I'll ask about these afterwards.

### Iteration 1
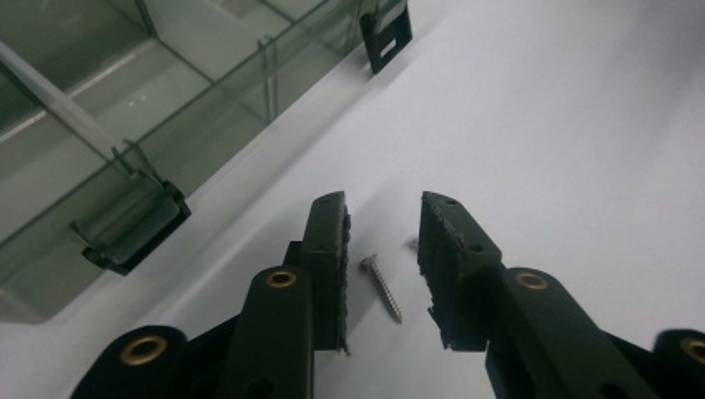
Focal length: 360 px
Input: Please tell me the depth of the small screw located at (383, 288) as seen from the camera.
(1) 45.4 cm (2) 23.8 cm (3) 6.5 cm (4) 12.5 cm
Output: (4) 12.5 cm
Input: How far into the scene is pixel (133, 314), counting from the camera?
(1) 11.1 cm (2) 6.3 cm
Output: (1) 11.1 cm
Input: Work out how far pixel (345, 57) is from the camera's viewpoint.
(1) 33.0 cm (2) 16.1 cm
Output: (2) 16.1 cm

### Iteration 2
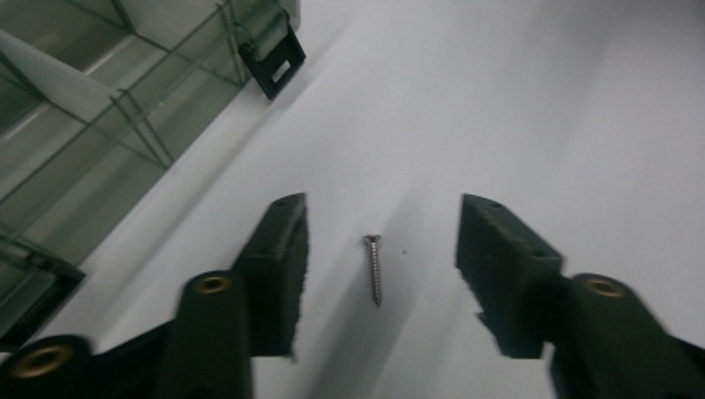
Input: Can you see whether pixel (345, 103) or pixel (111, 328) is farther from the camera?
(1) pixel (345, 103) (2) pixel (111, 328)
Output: (1) pixel (345, 103)
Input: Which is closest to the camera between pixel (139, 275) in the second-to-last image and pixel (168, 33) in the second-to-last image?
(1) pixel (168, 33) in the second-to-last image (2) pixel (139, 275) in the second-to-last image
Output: (2) pixel (139, 275) in the second-to-last image
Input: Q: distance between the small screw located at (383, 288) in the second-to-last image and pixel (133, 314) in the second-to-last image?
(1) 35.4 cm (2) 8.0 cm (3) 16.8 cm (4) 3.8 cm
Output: (2) 8.0 cm

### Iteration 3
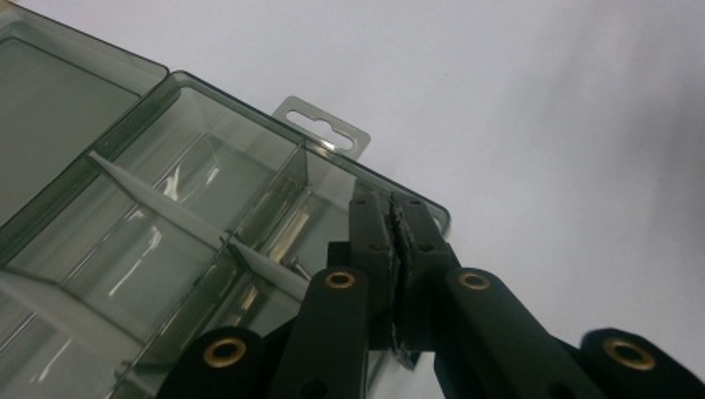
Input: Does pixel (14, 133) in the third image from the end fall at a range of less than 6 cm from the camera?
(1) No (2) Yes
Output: (1) No
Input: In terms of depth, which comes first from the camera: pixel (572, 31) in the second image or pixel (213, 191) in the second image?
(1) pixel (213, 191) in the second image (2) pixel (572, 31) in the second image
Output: (1) pixel (213, 191) in the second image
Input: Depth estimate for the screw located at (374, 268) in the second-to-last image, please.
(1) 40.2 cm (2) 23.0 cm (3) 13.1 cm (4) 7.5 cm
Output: (3) 13.1 cm
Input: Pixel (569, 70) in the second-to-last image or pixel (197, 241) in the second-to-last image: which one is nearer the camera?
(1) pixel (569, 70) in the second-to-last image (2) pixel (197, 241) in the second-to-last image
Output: (2) pixel (197, 241) in the second-to-last image
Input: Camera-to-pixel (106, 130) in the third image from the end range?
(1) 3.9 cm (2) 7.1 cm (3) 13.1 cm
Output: (3) 13.1 cm
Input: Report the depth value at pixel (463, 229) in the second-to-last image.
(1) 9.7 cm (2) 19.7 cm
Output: (1) 9.7 cm
